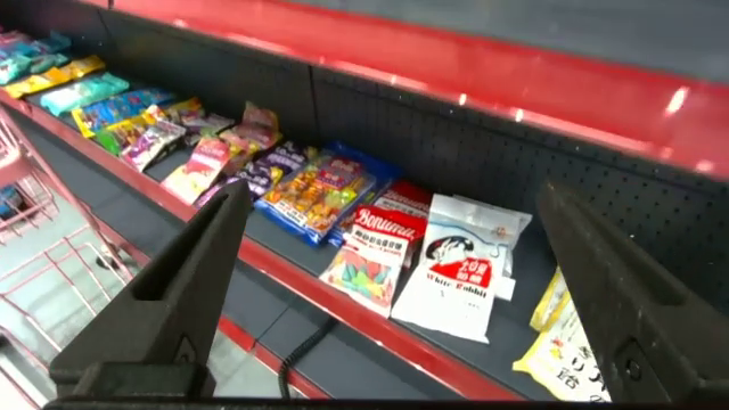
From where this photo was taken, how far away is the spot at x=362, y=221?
62.9cm

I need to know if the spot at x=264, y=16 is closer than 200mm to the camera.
no

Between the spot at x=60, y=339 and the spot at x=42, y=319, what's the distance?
10.0cm

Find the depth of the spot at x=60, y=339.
107.5cm

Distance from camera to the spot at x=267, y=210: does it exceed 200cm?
no

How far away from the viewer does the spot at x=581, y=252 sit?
10.2cm

